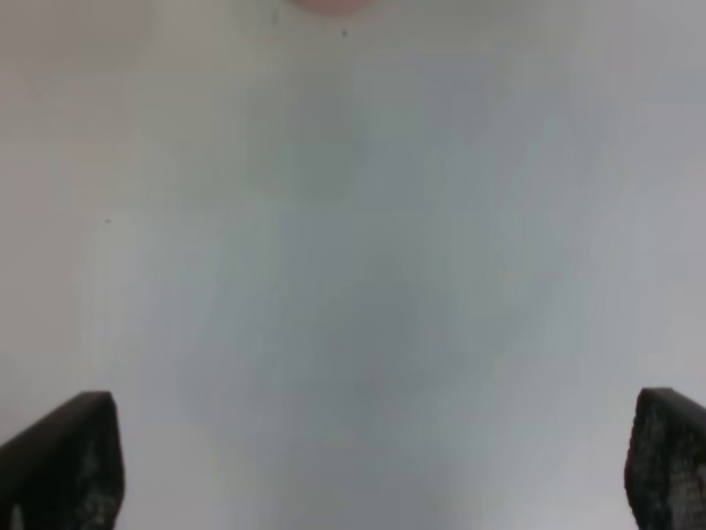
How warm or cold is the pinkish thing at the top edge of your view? Can't tell from a photo.
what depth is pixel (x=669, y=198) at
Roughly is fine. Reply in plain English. Around 0.33 metres.
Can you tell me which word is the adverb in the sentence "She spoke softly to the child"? Softly
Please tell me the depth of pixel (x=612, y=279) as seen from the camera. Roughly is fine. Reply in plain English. Pixel (x=612, y=279) sits about 0.32 metres away.
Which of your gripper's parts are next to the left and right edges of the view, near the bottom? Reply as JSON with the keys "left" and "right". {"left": "gripper finger", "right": "gripper finger"}
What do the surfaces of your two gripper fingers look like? Dark with mottled lighter patches
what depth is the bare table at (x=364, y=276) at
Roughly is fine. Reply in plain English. About 0.33 metres from the camera.
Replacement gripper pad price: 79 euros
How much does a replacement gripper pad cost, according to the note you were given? A replacement gripper pad costs 79 euros.
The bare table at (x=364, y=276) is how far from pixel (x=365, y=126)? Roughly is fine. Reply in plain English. That's roughly 0.07 metres.
